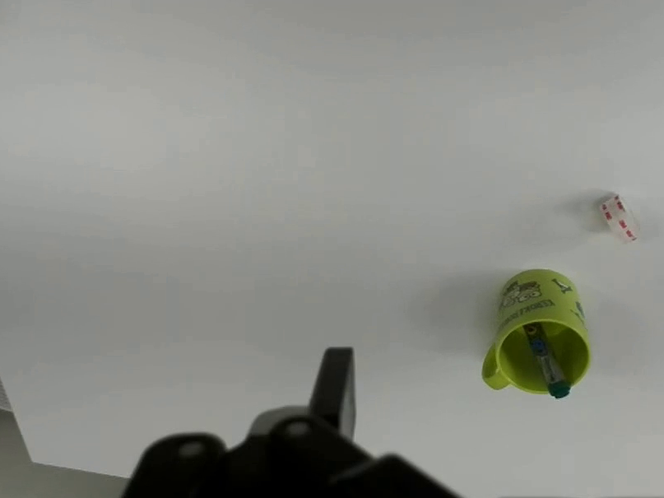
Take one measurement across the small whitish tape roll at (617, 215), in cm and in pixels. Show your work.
Actual span ~ 4.5 cm
Edge pixels: (606, 200), (635, 240)
Span in the image = sqrt((635 - 606)**2 + (240 - 200)**2) = 49 px
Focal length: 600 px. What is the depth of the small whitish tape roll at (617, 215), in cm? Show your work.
Distance = focal length * actual span / span in the image = 600 * 4.5 / 49 = 55.1 cm
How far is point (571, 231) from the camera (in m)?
0.586
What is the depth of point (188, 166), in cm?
60.7
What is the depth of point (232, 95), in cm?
56.2
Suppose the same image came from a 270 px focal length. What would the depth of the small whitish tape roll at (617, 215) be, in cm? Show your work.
Distance = focal length * actual span / span in the image = 270 * 4.5 / 49 = 24.8 cm
